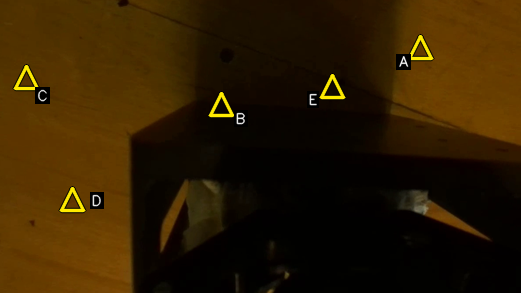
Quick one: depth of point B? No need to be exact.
The depth is 20 cm.

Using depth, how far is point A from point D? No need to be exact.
I'd say 26 cm.

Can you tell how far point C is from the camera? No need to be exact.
The depth is 20 cm.

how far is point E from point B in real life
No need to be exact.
8 cm

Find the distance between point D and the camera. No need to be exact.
Its depth is about 23 cm.

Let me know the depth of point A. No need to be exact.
Depth: 21 cm.

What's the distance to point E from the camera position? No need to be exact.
Maybe 22 cm.

